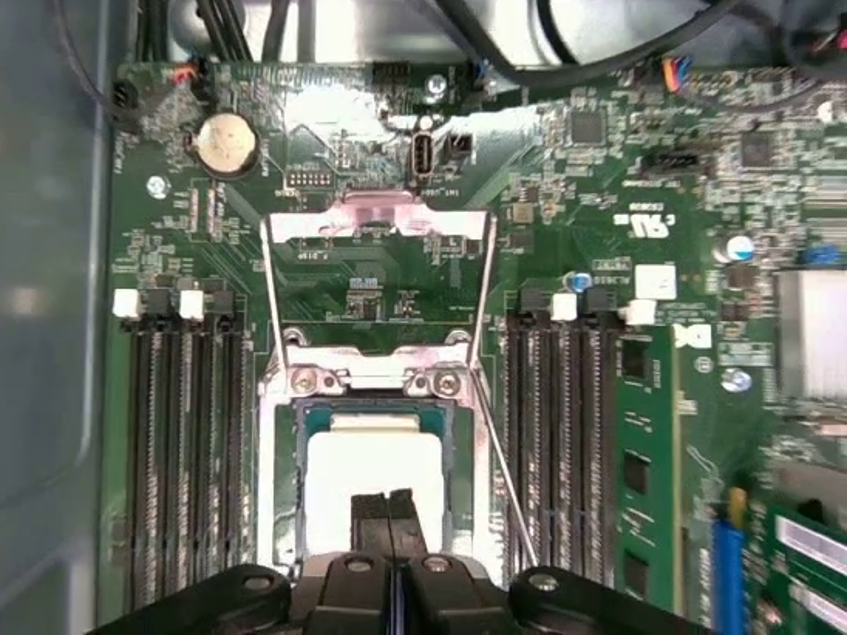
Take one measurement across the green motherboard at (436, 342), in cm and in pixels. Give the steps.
Physical span ≈ 22.7 cm
Edges: (108, 341), (801, 345)
Span in pixels = √((801 - 108)² + (345 - 341)²) = 693 px
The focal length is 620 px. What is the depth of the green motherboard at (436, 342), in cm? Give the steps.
Distance from the camera = focal length × physical span / span in pixels = 620 × 22.7 / 693 = 20.3 cm
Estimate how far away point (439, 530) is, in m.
0.19
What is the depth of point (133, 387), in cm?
20.1
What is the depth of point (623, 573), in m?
0.19
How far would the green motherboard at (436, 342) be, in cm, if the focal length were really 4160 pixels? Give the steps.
Distance from the camera = focal length × physical span / span in pixels = 4160 × 22.7 / 693 = 136.3 cm
